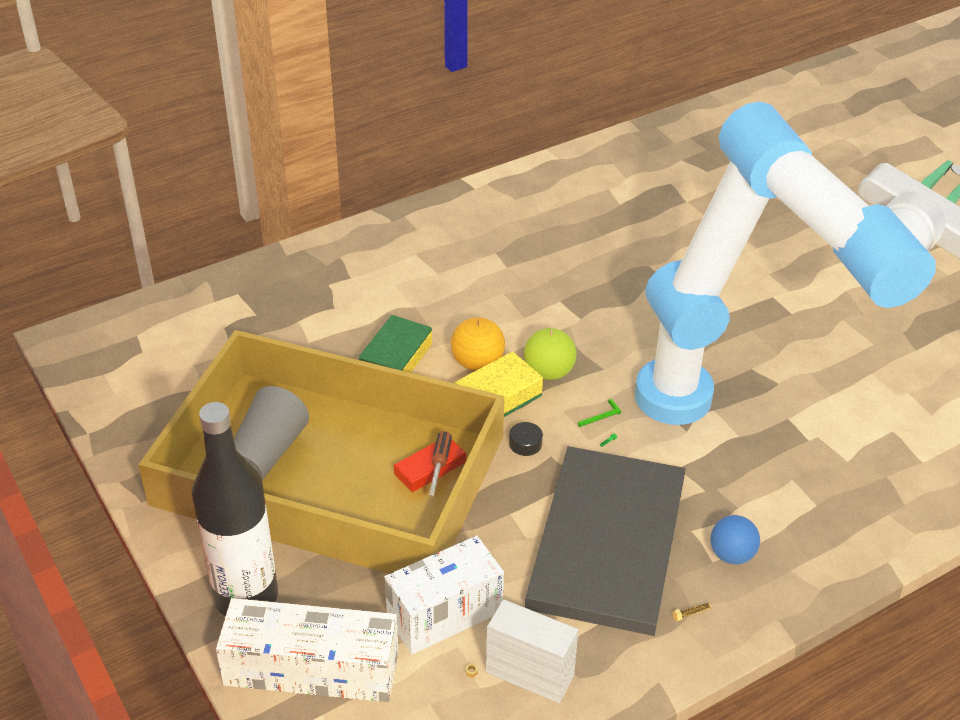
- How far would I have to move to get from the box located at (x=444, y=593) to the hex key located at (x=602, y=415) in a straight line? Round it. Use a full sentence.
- The actual distance between the box located at (x=444, y=593) and the hex key located at (x=602, y=415) is close to 41 centimetres.
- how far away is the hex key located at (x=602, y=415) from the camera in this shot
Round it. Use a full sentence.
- The z-distance from the camera to the hex key located at (x=602, y=415) is 182 centimetres.
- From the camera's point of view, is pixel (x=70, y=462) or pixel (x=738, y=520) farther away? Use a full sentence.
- Between pixel (x=738, y=520) and pixel (x=70, y=462), the object deeper in the scene is pixel (x=70, y=462).
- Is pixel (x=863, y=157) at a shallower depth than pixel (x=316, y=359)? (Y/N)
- N
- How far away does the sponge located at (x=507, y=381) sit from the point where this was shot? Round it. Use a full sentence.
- Measured from the camera, the sponge located at (x=507, y=381) is 182 centimetres away.
